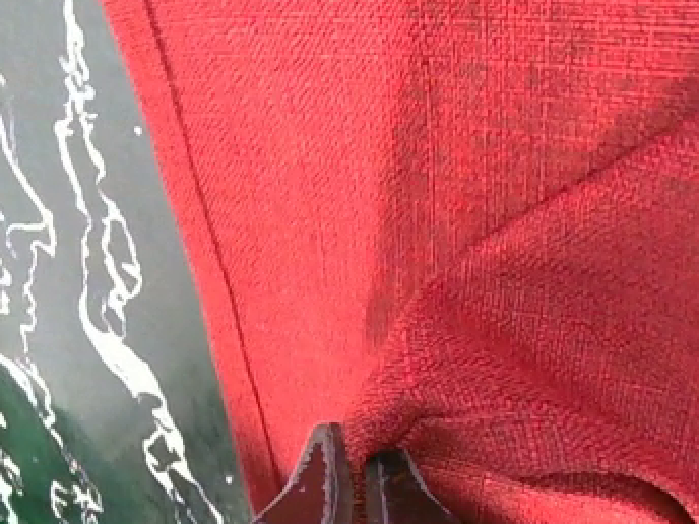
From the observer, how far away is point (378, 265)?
15.4 centimetres

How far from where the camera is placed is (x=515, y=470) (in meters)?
0.135

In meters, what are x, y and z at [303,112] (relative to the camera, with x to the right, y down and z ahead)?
(-0.008, -0.026, 0.145)

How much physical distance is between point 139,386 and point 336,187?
10.5cm

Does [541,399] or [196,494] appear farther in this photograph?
[196,494]

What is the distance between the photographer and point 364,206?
149mm

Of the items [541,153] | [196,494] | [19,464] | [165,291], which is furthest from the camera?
[19,464]

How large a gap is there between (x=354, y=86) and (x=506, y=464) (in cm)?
6.9

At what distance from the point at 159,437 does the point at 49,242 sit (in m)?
0.064

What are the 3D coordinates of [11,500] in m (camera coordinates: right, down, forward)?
(-0.133, 0.094, 0.308)

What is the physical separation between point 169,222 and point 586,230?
100mm

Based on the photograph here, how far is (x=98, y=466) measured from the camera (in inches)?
10.18

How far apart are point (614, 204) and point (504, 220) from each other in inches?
0.80

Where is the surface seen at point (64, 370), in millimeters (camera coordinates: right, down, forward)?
(-87, 33, 241)

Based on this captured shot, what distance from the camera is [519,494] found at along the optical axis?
0.461 ft

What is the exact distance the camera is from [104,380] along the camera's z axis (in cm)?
23.2

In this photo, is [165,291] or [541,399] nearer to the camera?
[541,399]

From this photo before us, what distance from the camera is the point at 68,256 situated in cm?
21.2

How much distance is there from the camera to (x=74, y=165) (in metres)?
0.193

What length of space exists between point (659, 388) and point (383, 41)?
0.071 meters

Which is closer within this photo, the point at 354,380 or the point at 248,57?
the point at 248,57

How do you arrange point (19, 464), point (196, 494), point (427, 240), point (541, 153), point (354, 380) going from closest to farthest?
1. point (541, 153)
2. point (427, 240)
3. point (354, 380)
4. point (196, 494)
5. point (19, 464)

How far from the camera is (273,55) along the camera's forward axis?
142 millimetres
